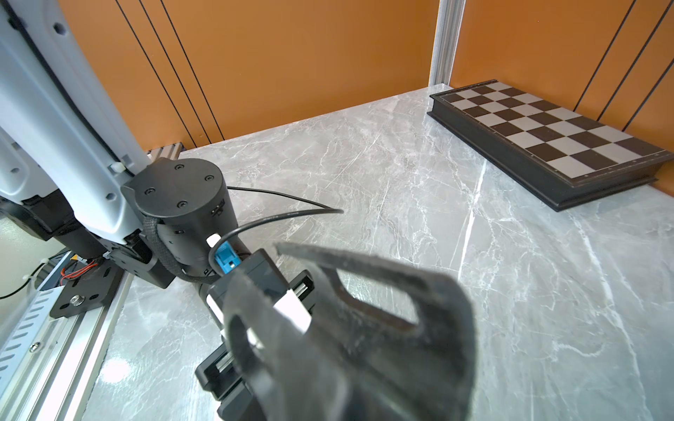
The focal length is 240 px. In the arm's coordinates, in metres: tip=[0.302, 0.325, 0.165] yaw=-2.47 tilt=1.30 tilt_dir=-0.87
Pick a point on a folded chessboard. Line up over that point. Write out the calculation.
Folded chessboard: at (547, 138)
Spot straight below the gripper: (351, 416)
Gap right in the picture ≈ 0.315 m
Gap up in the picture ≈ 0.291 m
Picture right, in the arm's axes = (cos(yaw), sin(yaw)) = (cos(-2.47), sin(-2.47)) = (-0.783, -0.622)
Picture up, in the arm's axes = (-sin(yaw), cos(yaw)) = (0.622, -0.783)
Move = gap right * picture right + gap up * picture up = 0.315 * (-0.783, -0.622) + 0.291 * (0.622, -0.783) = (-0.066, -0.424) m
Target = tip + move = (0.302, 0.325) + (-0.066, -0.424) = (0.236, -0.099) m
Length of the move = sqrt((-0.066)^2 + (-0.424)^2) = 0.429 m
Lined up already (within 0.02 m)? 0.429 >= 0.02, so no
